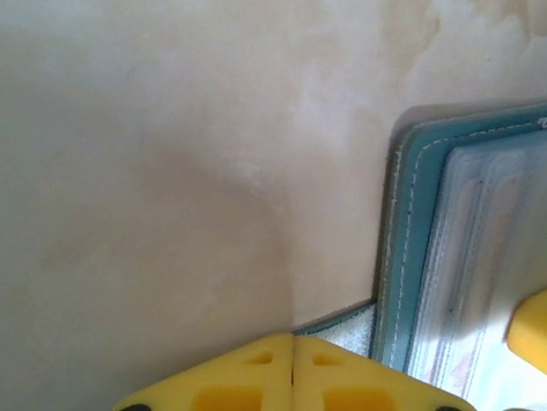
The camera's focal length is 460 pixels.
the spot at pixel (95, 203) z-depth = 6 cm.
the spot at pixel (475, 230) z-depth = 10 cm.
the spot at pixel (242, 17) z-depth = 6 cm.
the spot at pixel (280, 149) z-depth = 7 cm.
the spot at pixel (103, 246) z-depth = 7 cm.
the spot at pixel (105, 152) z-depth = 6 cm.
